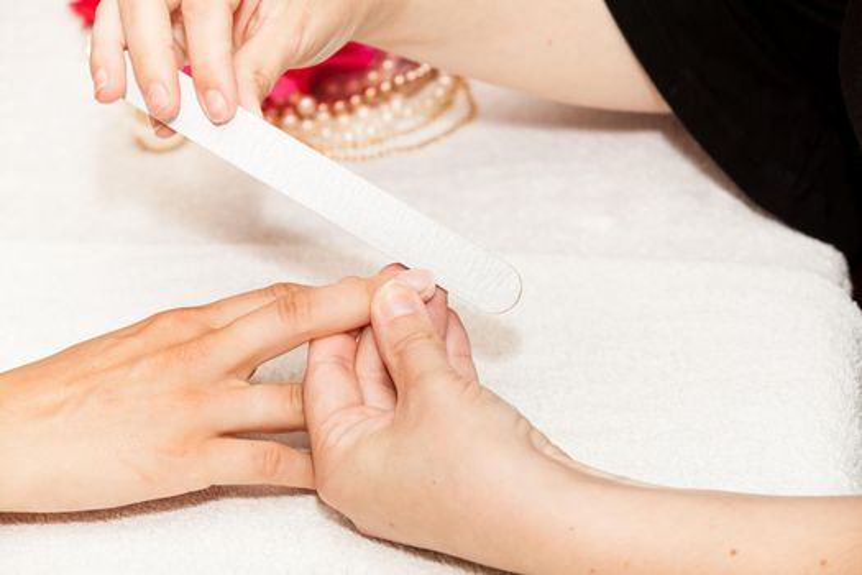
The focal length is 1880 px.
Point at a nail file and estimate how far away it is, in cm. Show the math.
Pixel: (348, 202)
Endpoints: (128, 74), (516, 298)
Size in pixels = sqrt((516 - 128)^2 + (298 - 74)^2) = 448 px
Physical size: about 16.3 cm
Distance from the camera = focal length * physical size / size in pixels = 1880 * 16.3 / 448 = 68.4 cm
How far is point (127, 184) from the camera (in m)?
0.86
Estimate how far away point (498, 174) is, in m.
0.85
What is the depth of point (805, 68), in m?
0.82
